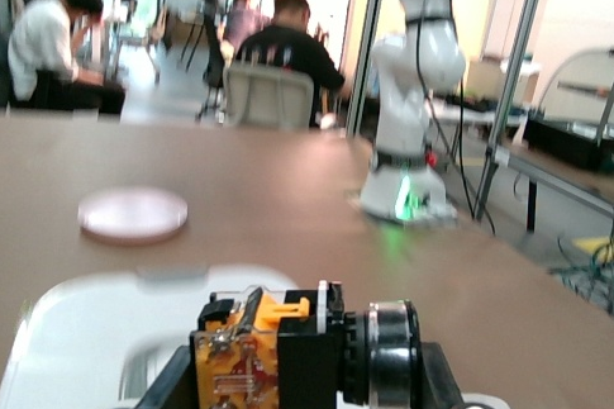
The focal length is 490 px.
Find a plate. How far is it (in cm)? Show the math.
Pixel: (127, 214)
Edges: (79, 215), (186, 215)
Size in the image = 186 - 79 = 107 px
True size ≈ 18.6 cm
Distance from the camera = focal length * true size / size in the image = 490 * 18.6 / 107 = 85.2 cm
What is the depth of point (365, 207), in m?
1.15
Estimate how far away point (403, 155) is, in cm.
110.9
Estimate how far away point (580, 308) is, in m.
0.85
